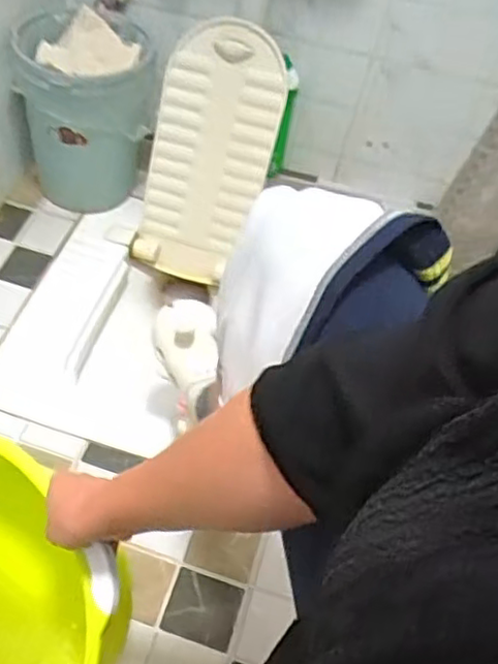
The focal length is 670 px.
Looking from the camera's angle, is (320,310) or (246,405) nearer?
(246,405)

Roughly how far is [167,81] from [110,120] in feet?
0.400

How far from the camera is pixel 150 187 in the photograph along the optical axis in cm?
132.5

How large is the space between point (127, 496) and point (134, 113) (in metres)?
0.982

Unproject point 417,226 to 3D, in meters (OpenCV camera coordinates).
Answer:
(0.118, -0.073, 0.529)

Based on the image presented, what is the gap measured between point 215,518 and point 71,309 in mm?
853

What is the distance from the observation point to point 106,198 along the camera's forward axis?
137.5cm

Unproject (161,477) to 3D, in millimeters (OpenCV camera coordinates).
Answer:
(-57, 95, 429)

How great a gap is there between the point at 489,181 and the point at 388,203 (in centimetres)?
44.1

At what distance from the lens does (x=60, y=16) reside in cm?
132.2

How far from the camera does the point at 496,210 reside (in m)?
1.190

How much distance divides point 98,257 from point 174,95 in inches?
12.36

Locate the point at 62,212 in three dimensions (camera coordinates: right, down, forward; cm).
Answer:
(-37.9, -24.0, 136.6)

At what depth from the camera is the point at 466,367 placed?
0.887 ft

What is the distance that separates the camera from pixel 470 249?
1.221 metres

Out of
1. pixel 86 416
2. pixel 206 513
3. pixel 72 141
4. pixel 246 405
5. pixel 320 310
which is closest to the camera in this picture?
pixel 246 405

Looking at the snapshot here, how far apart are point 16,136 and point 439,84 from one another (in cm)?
81.1

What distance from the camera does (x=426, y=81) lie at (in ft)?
4.594

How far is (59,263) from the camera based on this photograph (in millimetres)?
1266

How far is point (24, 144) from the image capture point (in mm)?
1367

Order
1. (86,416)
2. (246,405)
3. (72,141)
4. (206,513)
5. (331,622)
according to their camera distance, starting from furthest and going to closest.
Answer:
1. (72,141)
2. (86,416)
3. (206,513)
4. (246,405)
5. (331,622)

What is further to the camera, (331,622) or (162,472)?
(162,472)

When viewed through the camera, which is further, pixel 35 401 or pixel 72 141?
pixel 72 141
